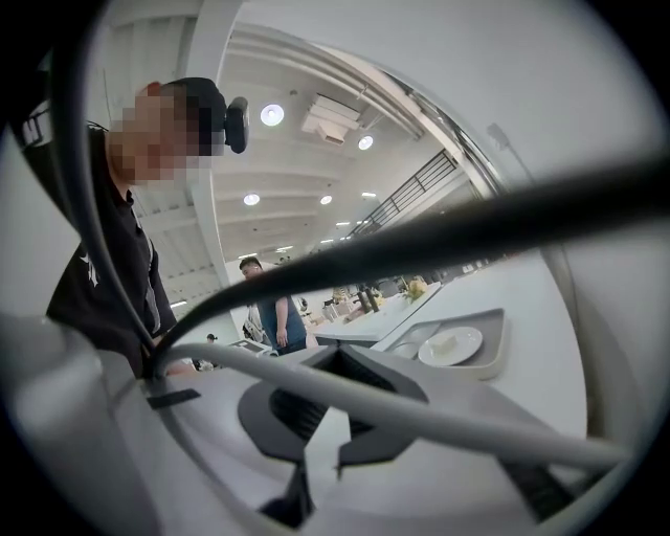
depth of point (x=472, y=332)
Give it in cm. 29.9
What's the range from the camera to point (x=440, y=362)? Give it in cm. 27.1
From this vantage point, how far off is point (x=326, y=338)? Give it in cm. 103.8
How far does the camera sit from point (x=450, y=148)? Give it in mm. 3047
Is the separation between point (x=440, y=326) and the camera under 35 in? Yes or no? Yes
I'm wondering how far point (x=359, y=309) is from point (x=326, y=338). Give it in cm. 33.8
